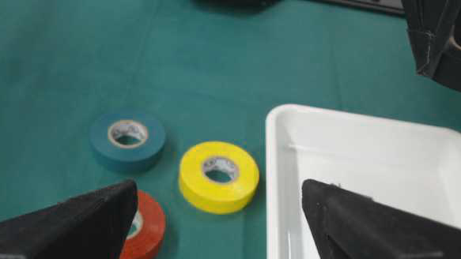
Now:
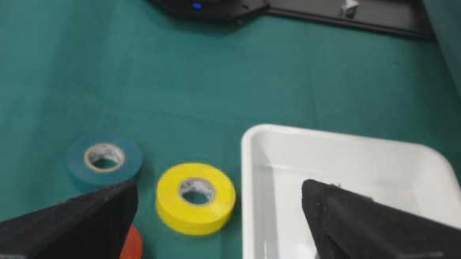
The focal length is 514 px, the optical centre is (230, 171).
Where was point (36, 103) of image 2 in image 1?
[60, 79]
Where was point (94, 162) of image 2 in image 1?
[117, 138]
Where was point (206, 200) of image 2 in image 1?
[229, 178]
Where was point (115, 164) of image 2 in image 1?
[139, 141]
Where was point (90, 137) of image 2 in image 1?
[114, 113]
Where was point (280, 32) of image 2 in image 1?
[304, 15]
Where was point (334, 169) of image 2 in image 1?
[359, 151]
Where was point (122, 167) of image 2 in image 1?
[145, 144]
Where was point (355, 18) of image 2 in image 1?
[381, 2]
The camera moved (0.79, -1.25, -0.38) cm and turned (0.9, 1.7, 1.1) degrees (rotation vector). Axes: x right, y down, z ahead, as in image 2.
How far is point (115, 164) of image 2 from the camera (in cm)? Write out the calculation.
In image 1: (139, 141)
Lens distortion: small
Without the rotation = (139, 141) rotated by (-0.9, -1.7, -1.1) degrees = (123, 151)
Shift in y = 151 − 164 = -13 px
Pixels from centre = 151 − 171 = -20 px
Depth = (focal length × move down − pixels from centre × move ahead) ÷ shift = (514 × (-1.25) − (-20) × (-0.38)) ÷ (-13) = (-642.5 − 7.6) ÷ (-13) = -650.1 ÷ (-13) = 50.0 cm
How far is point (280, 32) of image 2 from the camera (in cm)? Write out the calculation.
In image 1: (304, 15)
Lens distortion: small
Without the rotation = (304, 15) rotated by (-0.9, -1.7, -1.1) degrees = (285, 23)
Shift in y = 23 − 32 = -9 px, too small to triangulate
Estimated depth ≈ 71.7 cm
